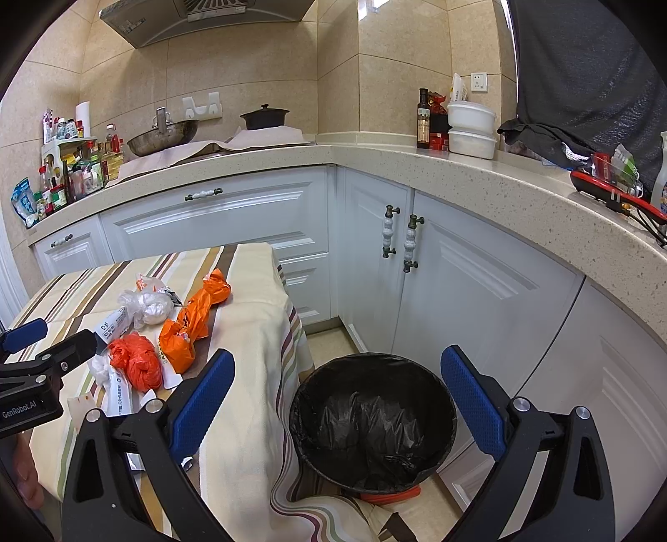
### What depth would a depth sensor at the camera report for the beige L-shaped counter at (x=375, y=154)?
The beige L-shaped counter at (x=375, y=154) has a depth from the camera of 48.9 cm.

### The red bag at (x=138, y=363) from the black-lined bin at (x=375, y=417), distance?
Measured point to point, the red bag at (x=138, y=363) and the black-lined bin at (x=375, y=417) are 42.8 cm apart.

### For my depth test, please say which of the red bag at (x=138, y=363) and the black-lined bin at (x=375, y=417) is the farther object.
From the camera's viewpoint, the farther of the red bag at (x=138, y=363) and the black-lined bin at (x=375, y=417) is the black-lined bin.

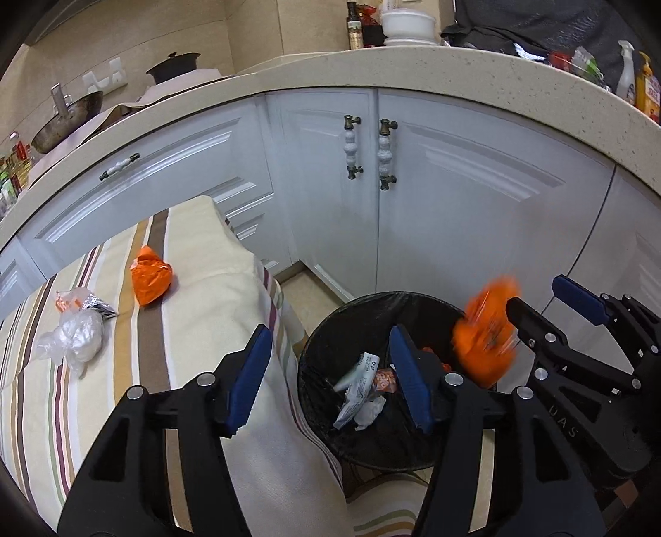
### What depth would a depth sensor at the camera report for the striped tablecloth at (x=198, y=314)?
The striped tablecloth at (x=198, y=314) has a depth from the camera of 17.8 cm.

### The orange crumpled wrapper at (x=149, y=279) from the striped tablecloth at (x=198, y=314), distance?
Measured point to point, the orange crumpled wrapper at (x=149, y=279) and the striped tablecloth at (x=198, y=314) are 5.4 cm apart.

### For my depth test, please say which of the orange crumpled wrapper at (x=149, y=279) and the point at (x=497, y=226) is the farther object.
From the camera's viewpoint, the farther of the orange crumpled wrapper at (x=149, y=279) and the point at (x=497, y=226) is the point at (x=497, y=226).

